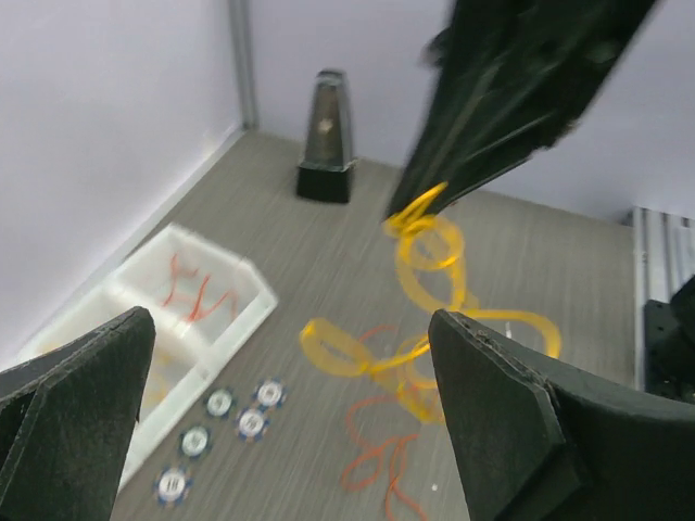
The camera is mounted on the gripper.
<question>Seen from the camera, which is farther off, point (577, 417) or point (290, 71)? Use a full sentence.</question>
<answer>Comparing how far point (577, 417) and point (290, 71) are from the camera, the farther is point (290, 71).</answer>
<question>Seen from the camera, which is farther off, point (369, 107) or point (405, 435)? Use a full sentence.</question>
<answer>Comparing how far point (369, 107) and point (405, 435) are from the camera, the farther is point (369, 107).</answer>
<question>Seen from the camera, which is farther off, point (602, 363) or point (342, 240)? Use a full sentence.</question>
<answer>Comparing how far point (602, 363) and point (342, 240) are from the camera, the farther is point (342, 240).</answer>
<question>Kindly provide the distance between point (290, 71) and point (557, 395). Answer in centimetres. Use a full sentence.</question>
<answer>Point (290, 71) and point (557, 395) are 88.3 cm apart.</answer>
<question>the depth at point (557, 395) in centimetres? Use a full sentence.</question>
<answer>From the lens, point (557, 395) is about 8.3 cm away.</answer>
<question>dist point (602, 363) to point (577, 417) in centimetres? Use a full sentence.</question>
<answer>The Euclidean distance from point (602, 363) to point (577, 417) measures 61.7 cm.</answer>
<question>Give the 3D distance separating point (342, 240) and point (405, 435). Answer in centimetres. Use a full sentence.</question>
<answer>In the real scene, point (342, 240) and point (405, 435) are separated by 31.5 cm, point to point.</answer>
